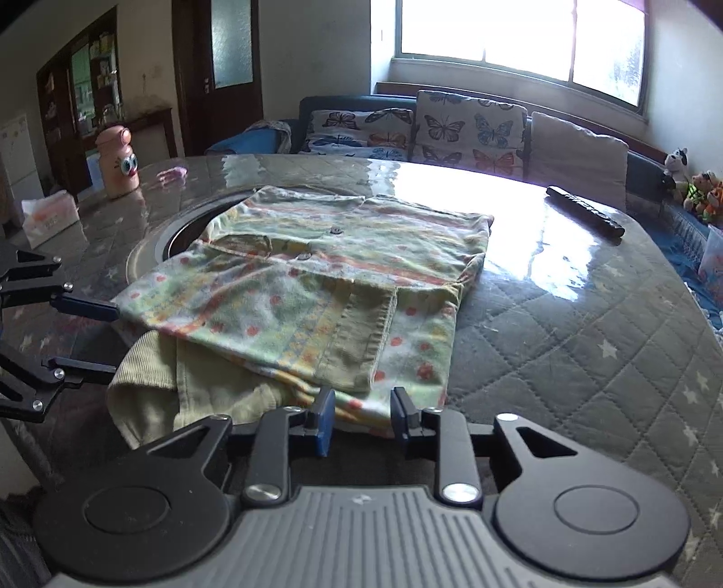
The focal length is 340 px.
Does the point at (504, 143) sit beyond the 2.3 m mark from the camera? no
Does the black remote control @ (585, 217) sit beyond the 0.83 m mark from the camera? no
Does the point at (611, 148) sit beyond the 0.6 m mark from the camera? yes
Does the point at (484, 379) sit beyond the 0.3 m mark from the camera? no
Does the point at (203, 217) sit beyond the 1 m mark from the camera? no
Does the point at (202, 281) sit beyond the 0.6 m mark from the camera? no
